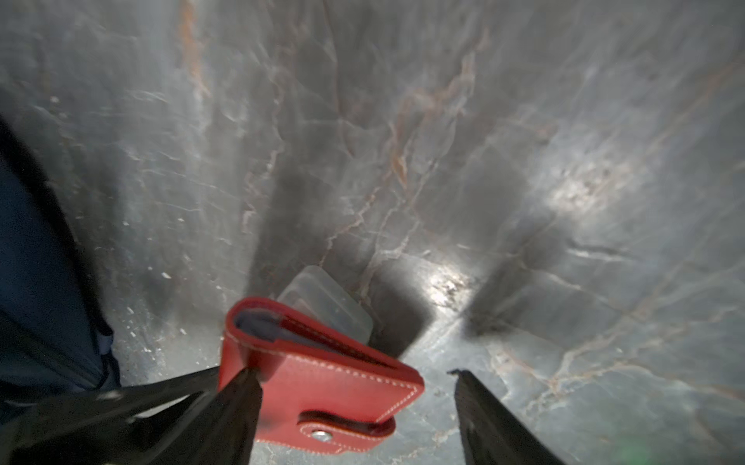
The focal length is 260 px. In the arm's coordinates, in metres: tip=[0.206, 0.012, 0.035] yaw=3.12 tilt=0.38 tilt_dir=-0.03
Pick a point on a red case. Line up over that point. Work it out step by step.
Red case: pixel (342, 393)
Spot straight below the gripper: (363, 381)
Error right in the picture ≈ -0.005 m
Error up in the picture ≈ -0.002 m
Picture right, in the arm's axes = (cos(yaw), sin(yaw)) = (cos(3.12), sin(3.12)) = (-1.000, 0.022)
Picture up, in the arm's axes = (-sin(yaw), cos(yaw)) = (-0.022, -1.000)
Move = error right * picture right + error up * picture up = -0.005 * (-1.000, 0.022) + (-0.002) * (-0.022, -1.000) = (0.005, 0.002) m
Target = tip + move = (0.206, 0.012) + (0.005, 0.002) = (0.211, 0.014) m
Distance to move = sqrt(0.005^2 + 0.002^2) = 0.005 m
Lined up before the move (within 0.02 m)? 0.005 < 0.02, so yes
